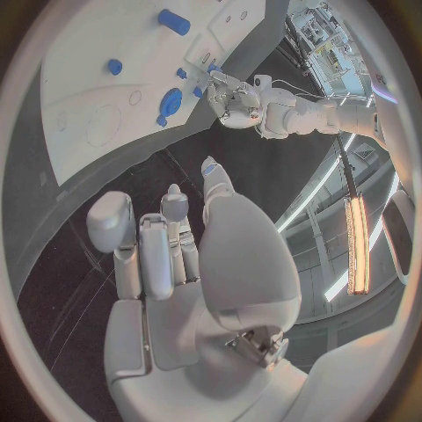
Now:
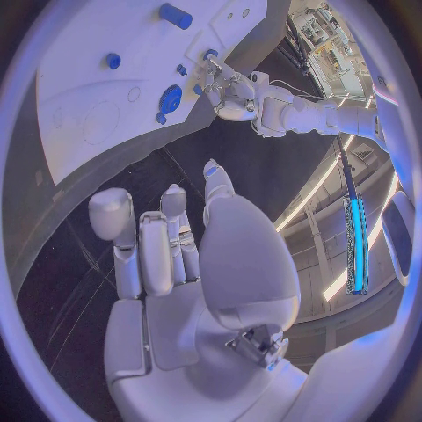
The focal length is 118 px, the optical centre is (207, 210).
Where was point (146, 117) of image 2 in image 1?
[147, 120]
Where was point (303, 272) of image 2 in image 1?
[305, 272]
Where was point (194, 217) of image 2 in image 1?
[195, 217]
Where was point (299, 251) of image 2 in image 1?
[300, 252]
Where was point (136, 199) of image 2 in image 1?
[137, 200]
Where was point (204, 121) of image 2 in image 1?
[205, 123]
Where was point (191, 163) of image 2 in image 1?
[192, 164]
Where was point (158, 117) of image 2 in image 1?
[159, 119]
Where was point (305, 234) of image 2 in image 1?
[307, 234]
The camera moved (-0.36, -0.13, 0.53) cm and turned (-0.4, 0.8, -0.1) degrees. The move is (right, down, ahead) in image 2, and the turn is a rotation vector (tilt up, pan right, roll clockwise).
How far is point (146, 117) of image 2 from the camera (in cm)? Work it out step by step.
In image 1: (147, 120)
Lens distortion: too large to triangulate
Estimated depth ≈ 20.0 cm
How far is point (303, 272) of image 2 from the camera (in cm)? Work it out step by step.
In image 1: (305, 272)
Lens distortion: too large to triangulate
Estimated depth ≈ 194.8 cm
